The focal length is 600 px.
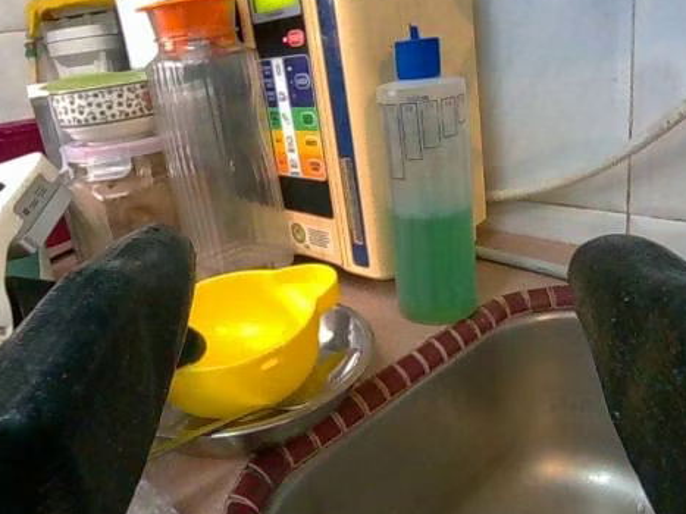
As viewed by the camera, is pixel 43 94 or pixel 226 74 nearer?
pixel 226 74

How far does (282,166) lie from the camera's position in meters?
0.507

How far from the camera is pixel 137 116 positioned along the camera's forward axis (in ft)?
1.620

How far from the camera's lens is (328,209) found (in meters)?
0.480

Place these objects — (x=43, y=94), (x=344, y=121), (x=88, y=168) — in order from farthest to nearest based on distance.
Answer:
(x=43, y=94) > (x=88, y=168) > (x=344, y=121)

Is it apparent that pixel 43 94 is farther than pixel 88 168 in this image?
Yes

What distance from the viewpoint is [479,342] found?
17.02 inches

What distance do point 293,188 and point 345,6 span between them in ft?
0.540

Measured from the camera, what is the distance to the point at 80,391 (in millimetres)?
61

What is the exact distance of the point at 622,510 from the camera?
448 millimetres

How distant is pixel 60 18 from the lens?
0.772 meters

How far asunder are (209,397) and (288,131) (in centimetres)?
24.6

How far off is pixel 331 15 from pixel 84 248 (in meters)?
0.325

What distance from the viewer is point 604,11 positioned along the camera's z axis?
450mm

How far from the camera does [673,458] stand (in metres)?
0.075

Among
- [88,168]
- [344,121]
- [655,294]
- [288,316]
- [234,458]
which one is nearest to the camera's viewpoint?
[655,294]

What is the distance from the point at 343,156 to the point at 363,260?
0.278ft

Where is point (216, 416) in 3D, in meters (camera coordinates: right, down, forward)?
(-0.069, 0.086, 0.326)

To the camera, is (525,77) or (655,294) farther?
(525,77)

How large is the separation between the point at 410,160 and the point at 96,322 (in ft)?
1.123

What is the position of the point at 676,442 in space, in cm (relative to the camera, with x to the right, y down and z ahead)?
(4.1, 2.2, 7.4)

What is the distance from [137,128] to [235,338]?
222 millimetres

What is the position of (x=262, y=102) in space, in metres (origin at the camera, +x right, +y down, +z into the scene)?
(-0.069, -0.132, 0.490)
